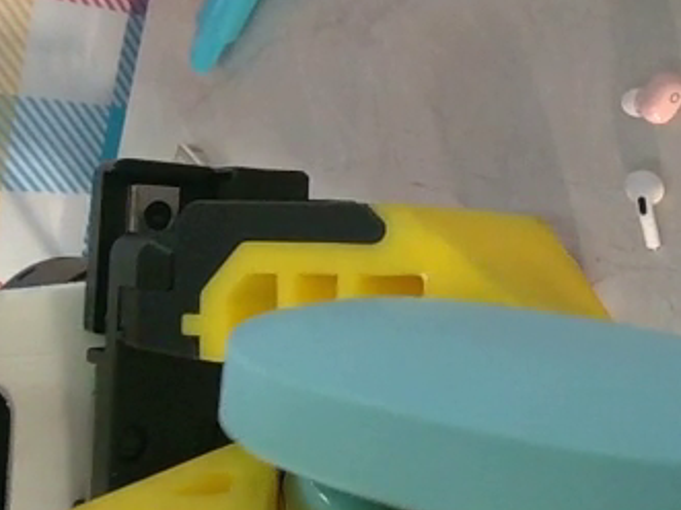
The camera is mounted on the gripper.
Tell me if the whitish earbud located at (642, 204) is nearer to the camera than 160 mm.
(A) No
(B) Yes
A
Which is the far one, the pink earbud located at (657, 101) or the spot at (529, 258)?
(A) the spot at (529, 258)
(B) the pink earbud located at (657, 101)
B
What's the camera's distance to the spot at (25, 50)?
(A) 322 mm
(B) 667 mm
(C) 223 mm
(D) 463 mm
B
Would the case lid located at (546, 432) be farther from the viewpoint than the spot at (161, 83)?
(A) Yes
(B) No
B
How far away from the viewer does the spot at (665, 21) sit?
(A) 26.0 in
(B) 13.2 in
B
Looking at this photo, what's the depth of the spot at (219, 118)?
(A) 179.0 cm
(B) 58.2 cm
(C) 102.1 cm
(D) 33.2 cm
B
